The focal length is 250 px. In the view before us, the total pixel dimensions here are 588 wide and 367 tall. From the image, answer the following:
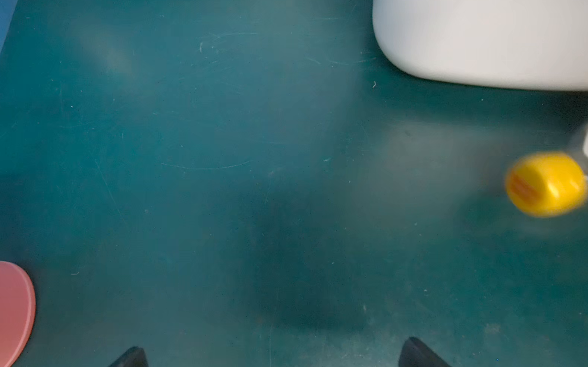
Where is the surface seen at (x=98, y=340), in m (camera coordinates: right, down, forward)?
(-0.153, 0.114, 0.172)

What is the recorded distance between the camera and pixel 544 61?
159 millimetres

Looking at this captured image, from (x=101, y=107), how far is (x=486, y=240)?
34.2 centimetres

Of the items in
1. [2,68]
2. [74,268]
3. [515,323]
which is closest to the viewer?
[515,323]

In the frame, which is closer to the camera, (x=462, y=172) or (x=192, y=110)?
(x=462, y=172)

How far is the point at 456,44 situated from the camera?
0.17 m

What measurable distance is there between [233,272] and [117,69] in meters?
0.23

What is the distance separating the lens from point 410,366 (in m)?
0.08

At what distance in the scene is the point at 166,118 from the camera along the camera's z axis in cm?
22.7

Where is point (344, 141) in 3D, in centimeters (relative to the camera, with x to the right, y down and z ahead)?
(3.8, -3.0, 20.5)

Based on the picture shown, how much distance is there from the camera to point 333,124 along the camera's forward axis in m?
0.21

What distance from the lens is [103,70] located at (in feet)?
0.83

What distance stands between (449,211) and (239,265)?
0.15 metres

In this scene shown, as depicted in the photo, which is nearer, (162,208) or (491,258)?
(491,258)

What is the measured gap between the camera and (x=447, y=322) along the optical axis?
16.2 cm

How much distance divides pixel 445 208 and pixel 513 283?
56mm

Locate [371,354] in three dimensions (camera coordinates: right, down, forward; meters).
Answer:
(0.049, 0.103, 0.159)

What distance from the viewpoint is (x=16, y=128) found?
24.2cm

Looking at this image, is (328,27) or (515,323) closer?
(515,323)

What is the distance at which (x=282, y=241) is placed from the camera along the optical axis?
0.607ft

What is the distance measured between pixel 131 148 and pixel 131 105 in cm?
4.4

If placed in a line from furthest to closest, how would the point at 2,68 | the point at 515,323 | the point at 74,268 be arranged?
the point at 2,68
the point at 74,268
the point at 515,323

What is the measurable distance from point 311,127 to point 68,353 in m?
0.26
